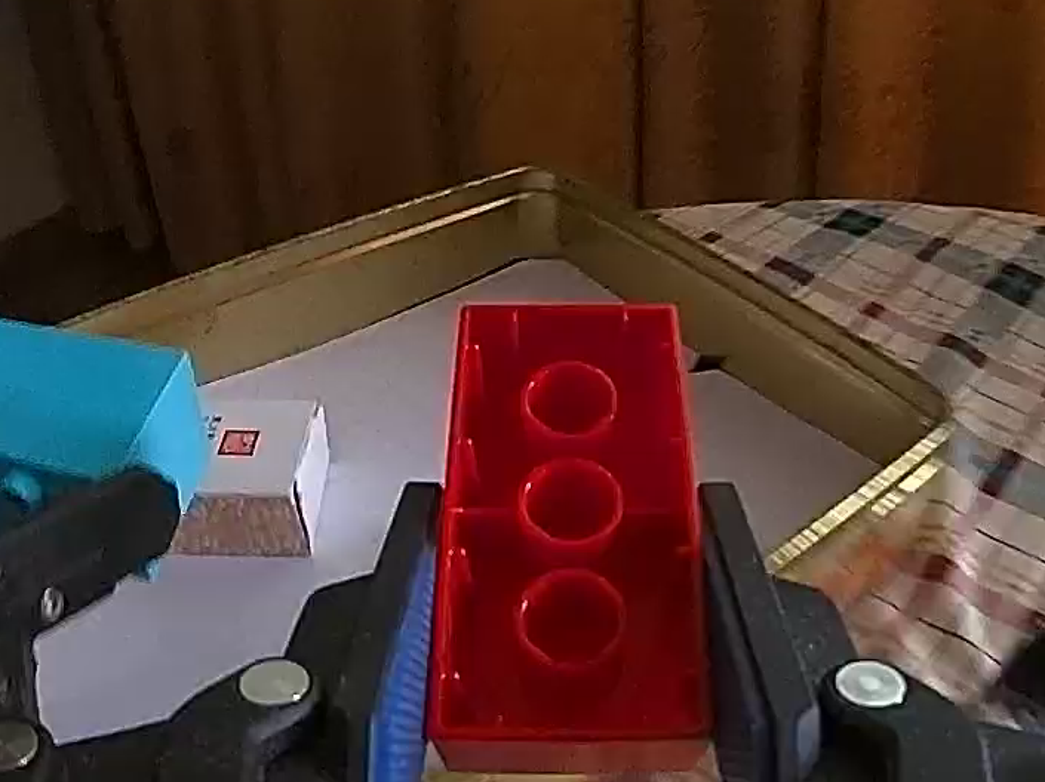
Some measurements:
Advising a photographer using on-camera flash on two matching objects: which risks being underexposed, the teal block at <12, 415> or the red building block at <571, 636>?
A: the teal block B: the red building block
A
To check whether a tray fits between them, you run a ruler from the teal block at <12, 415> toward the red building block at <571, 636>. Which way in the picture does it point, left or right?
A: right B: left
A
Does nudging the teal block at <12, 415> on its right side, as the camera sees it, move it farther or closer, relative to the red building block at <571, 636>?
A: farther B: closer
A
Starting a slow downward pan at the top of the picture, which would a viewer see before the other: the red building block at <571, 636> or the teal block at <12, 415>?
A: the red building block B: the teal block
B
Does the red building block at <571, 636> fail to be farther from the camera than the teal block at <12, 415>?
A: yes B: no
A
